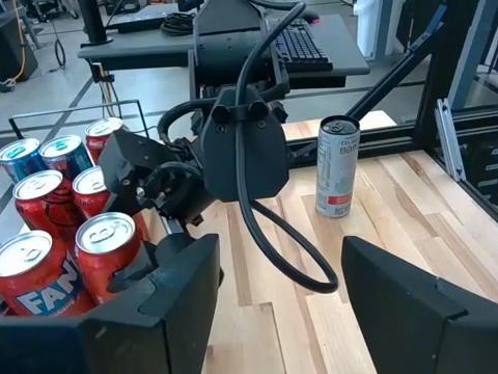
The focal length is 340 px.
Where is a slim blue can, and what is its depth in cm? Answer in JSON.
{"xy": [64, 154], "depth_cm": 42.0}
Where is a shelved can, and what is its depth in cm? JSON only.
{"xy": [18, 156], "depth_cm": 42.3}
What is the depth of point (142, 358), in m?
0.049
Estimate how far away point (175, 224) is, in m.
0.308
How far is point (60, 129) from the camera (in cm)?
278.7
